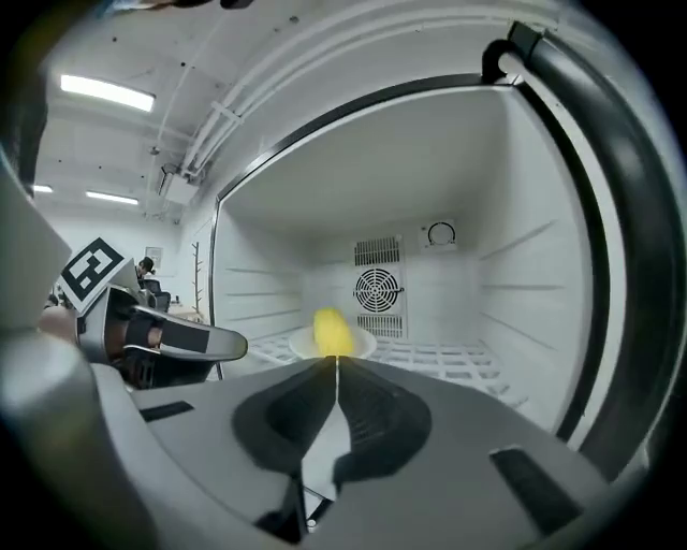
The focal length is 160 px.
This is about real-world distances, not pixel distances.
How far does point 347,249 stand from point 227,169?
2.58 meters

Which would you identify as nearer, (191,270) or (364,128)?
(364,128)

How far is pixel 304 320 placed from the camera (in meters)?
0.36

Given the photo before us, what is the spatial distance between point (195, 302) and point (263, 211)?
2435 mm

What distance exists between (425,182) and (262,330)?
339 millimetres

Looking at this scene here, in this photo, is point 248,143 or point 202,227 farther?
point 202,227

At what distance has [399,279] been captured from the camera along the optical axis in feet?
0.90

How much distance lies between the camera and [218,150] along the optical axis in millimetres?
1930

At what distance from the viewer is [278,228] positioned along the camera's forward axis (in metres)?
0.31

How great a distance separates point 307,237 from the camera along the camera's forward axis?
1.226 ft

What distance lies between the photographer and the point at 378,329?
29.1 centimetres

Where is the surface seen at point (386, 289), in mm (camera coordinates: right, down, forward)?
(85, 24, 279)

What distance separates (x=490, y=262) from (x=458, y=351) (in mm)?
127

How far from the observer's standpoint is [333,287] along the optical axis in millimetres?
342

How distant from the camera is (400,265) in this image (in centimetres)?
27.5

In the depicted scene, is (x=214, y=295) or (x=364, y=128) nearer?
(x=364, y=128)

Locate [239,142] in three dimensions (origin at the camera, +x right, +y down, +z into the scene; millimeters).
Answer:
(-1385, -1875, 1685)
